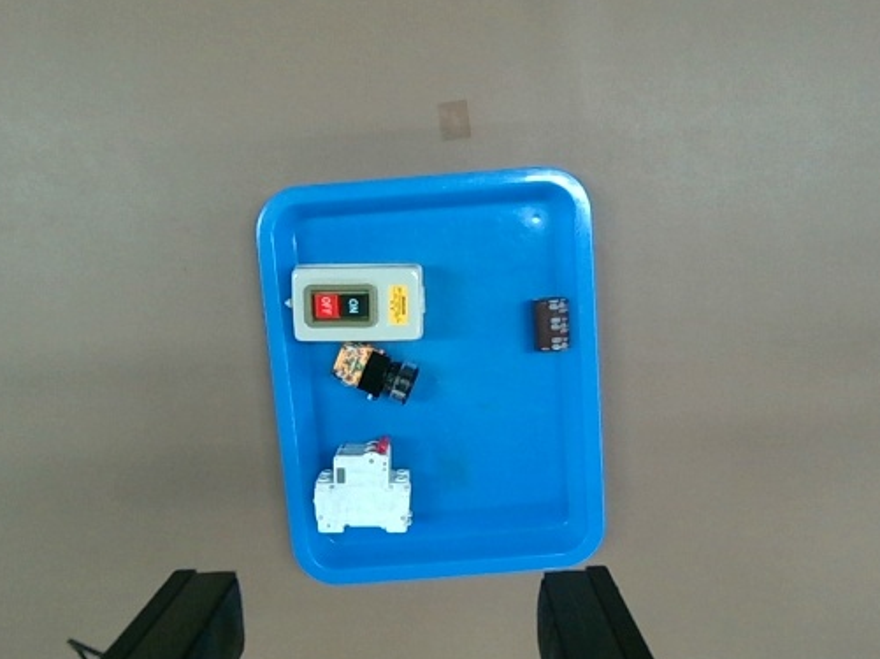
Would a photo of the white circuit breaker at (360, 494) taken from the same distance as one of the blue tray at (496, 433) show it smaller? yes
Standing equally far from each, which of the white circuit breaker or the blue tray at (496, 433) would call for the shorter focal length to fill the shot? the blue tray
